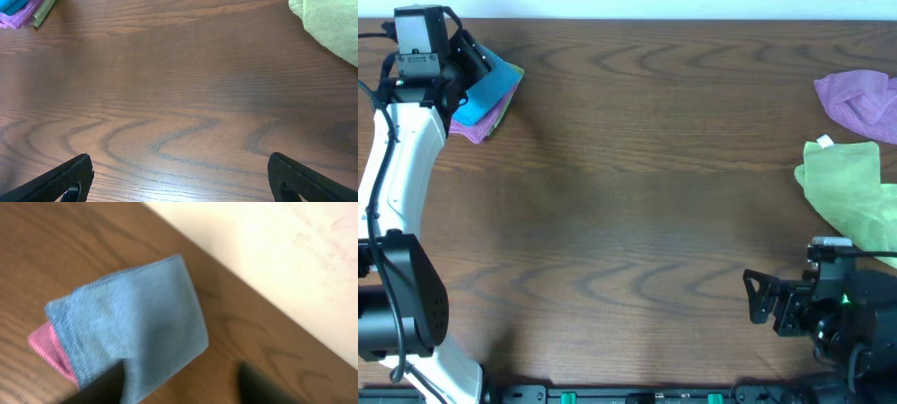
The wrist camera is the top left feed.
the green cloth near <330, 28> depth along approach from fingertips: 17.3cm
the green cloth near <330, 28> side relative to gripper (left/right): right
